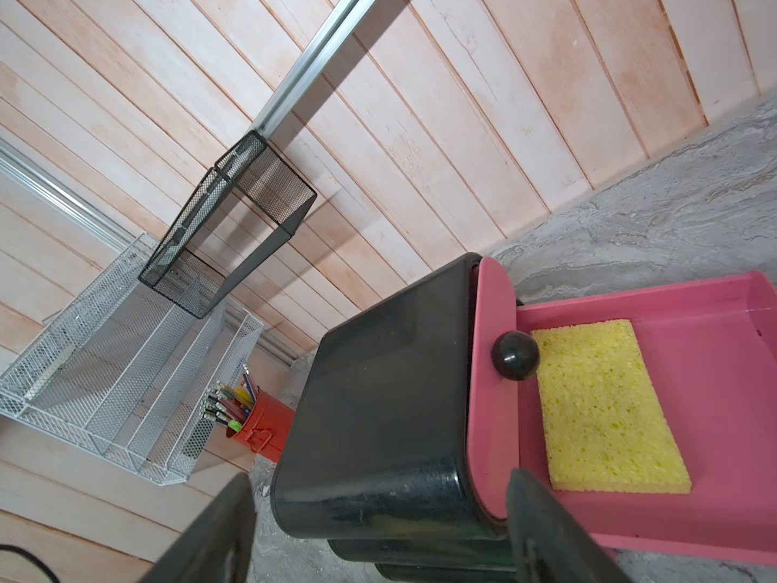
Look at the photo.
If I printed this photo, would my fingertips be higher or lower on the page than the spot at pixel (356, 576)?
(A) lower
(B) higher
(B)
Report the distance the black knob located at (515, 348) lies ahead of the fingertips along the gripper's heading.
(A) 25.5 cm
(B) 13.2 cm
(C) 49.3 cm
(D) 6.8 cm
(B)
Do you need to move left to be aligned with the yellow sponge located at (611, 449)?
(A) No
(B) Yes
(A)
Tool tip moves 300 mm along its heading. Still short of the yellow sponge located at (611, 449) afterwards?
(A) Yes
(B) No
(B)
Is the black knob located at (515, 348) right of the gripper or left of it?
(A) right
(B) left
(A)
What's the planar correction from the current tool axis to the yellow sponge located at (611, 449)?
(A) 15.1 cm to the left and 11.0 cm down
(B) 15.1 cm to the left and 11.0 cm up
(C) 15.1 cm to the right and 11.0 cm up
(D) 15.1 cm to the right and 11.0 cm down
(D)
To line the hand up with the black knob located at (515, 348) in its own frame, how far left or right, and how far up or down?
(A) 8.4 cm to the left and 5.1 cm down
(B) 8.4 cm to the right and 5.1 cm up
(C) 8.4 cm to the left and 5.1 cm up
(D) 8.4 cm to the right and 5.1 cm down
(D)
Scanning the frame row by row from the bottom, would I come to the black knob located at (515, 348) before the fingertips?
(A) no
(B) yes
(A)
